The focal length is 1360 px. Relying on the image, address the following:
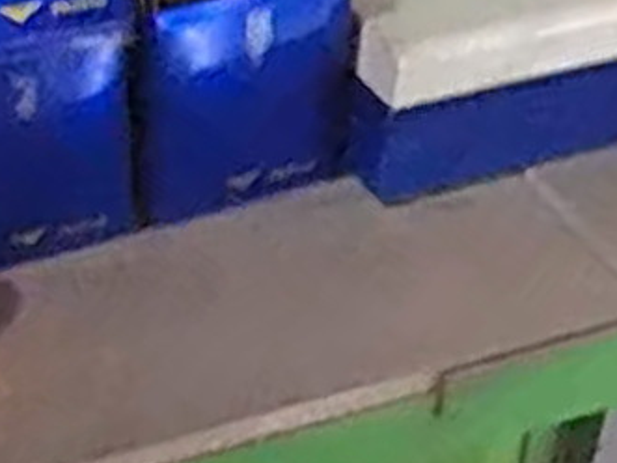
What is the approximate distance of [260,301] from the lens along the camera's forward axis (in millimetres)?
757

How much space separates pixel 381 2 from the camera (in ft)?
2.63

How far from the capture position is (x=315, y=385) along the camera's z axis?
70.6 centimetres

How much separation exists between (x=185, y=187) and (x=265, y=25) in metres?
0.10

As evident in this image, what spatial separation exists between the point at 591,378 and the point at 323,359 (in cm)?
16.0

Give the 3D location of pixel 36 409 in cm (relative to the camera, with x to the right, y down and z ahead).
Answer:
(-13.5, 8.9, 66.7)

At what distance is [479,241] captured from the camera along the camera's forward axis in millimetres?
784

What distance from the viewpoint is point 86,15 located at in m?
0.70

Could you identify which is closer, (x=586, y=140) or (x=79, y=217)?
(x=79, y=217)

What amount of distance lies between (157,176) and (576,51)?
0.25m

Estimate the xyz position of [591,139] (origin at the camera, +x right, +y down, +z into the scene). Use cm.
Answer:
(16.9, -5.5, 86.8)

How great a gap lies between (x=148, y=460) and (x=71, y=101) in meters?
0.20

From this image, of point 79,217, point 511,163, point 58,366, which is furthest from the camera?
point 511,163

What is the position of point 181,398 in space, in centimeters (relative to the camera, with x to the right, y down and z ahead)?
(-6.5, 8.6, 69.5)

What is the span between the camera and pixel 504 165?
85.2 cm

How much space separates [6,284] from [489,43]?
299 mm

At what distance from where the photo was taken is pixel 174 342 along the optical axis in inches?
28.87

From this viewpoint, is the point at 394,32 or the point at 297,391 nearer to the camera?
the point at 297,391

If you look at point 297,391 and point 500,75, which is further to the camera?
point 500,75

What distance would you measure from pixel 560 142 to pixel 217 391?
0.29m

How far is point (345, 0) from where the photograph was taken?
792mm

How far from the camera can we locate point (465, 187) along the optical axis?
0.84 meters

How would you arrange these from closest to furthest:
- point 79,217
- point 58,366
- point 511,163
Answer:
point 58,366 < point 79,217 < point 511,163
